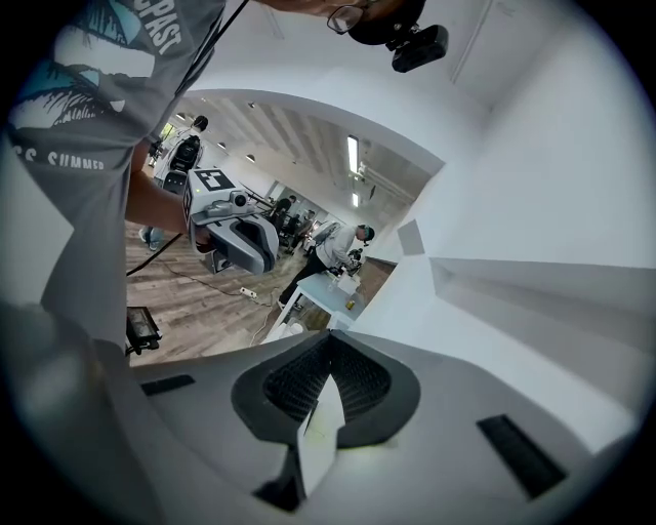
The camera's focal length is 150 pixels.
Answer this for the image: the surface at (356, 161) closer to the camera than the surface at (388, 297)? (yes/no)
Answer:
No
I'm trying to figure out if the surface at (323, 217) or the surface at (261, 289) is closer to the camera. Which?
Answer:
surface at (261, 289)
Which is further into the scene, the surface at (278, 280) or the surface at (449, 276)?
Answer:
surface at (278, 280)
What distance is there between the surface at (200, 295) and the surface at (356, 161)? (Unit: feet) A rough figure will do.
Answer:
11
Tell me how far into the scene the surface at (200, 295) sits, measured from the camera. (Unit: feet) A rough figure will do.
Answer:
4
